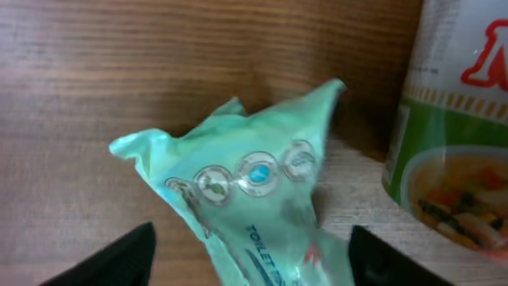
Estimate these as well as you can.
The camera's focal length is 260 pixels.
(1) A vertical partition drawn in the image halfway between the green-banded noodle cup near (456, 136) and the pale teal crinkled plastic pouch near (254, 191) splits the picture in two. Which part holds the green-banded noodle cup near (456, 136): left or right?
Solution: right
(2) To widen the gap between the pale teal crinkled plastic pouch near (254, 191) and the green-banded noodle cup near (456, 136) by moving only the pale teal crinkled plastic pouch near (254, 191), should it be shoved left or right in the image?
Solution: left
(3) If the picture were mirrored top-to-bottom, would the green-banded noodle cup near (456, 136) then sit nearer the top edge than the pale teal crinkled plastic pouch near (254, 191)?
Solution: no
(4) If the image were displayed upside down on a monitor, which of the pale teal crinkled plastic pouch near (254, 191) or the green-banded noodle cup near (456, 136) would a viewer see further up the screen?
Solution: the pale teal crinkled plastic pouch
